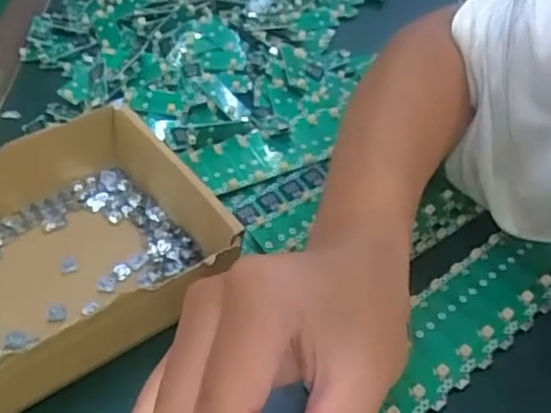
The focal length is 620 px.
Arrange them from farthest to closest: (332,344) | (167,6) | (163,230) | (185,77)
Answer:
1. (167,6)
2. (185,77)
3. (163,230)
4. (332,344)

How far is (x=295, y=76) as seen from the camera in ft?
1.588

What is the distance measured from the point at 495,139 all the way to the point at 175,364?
0.791ft

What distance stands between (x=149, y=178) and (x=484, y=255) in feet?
0.702

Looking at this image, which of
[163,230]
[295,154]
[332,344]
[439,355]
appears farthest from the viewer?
[295,154]

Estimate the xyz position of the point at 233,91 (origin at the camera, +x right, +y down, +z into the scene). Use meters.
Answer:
(-0.033, -0.090, 0.480)

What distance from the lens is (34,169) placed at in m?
0.385

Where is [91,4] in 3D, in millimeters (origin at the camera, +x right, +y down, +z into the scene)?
(-173, -190, 557)

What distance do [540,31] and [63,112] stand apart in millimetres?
324

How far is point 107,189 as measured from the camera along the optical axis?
1.333 ft

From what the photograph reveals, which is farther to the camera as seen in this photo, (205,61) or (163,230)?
(205,61)

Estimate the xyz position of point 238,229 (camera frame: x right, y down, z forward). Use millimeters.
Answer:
(-20, 12, 332)

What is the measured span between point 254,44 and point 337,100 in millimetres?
89

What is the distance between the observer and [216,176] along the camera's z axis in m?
0.417

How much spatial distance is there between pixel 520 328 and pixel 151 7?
38.9cm

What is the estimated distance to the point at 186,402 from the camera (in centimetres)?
18.4

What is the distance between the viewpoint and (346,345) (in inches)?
7.97

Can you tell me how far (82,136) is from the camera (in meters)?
0.393

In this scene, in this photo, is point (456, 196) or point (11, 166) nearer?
point (11, 166)

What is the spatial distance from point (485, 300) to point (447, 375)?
0.059 m

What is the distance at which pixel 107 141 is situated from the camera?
405 mm

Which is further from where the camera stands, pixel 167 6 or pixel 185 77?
pixel 167 6

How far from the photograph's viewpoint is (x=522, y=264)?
0.394 meters
